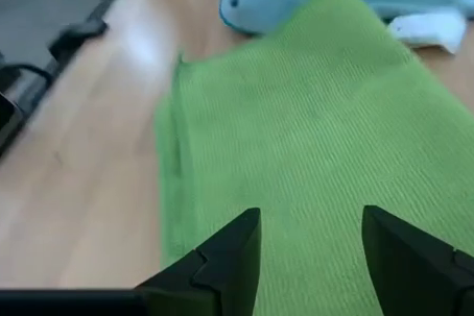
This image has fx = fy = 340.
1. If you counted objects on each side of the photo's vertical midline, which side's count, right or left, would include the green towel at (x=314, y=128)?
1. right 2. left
1
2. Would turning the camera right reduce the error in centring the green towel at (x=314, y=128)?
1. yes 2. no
1
